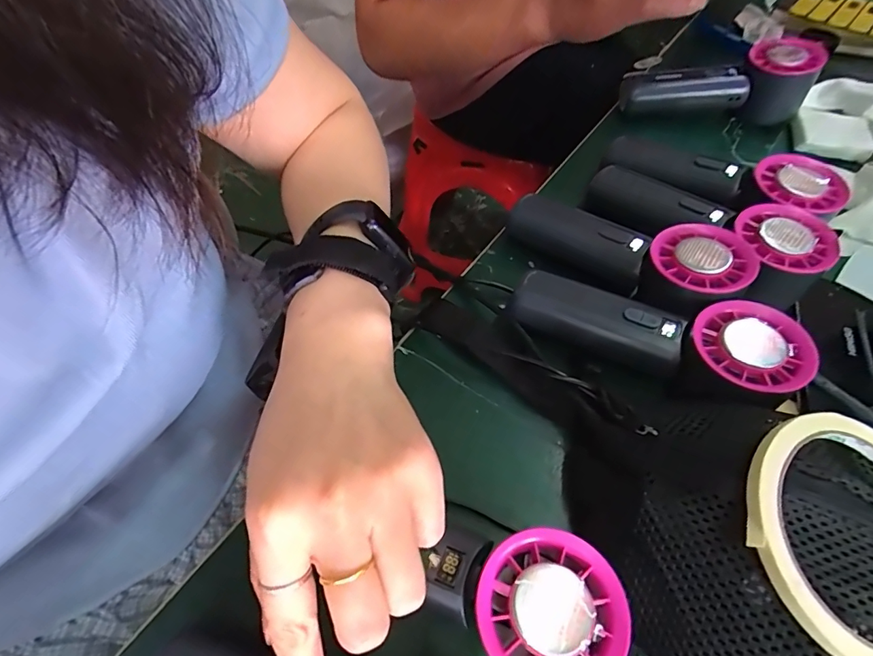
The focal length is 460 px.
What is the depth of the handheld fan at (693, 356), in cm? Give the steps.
Edges: (510, 314), (819, 358)
Real size ~ 18.3 cm
Apparent size = sqrt((819 - 510)**2 + (358 - 314)**2) = 312 px
Depth = focal length * real size / apparent size = 460 * 18.3 / 312 = 27.0 cm
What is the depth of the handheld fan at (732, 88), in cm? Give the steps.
Edges: (621, 80), (816, 80)
Real size ~ 18.2 cm
Apparent size = 816 - 621 = 195 px
Depth = focal length * real size / apparent size = 460 * 18.2 / 195 = 42.9 cm
